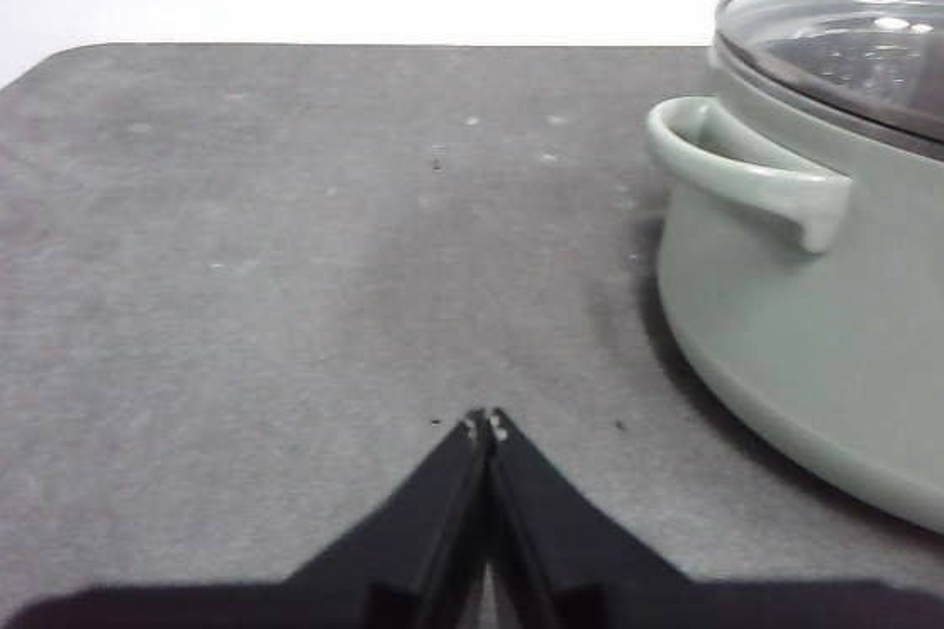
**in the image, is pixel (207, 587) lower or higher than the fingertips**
In the image, pixel (207, 587) appears lower than the fingertips.

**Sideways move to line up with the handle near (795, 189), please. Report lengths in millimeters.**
88mm right, more or less.

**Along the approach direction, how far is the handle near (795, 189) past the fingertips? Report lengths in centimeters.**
Roughly 9.8cm.

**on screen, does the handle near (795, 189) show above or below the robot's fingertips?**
In the 2D image, the handle near (795, 189) is above the robot's fingertips.

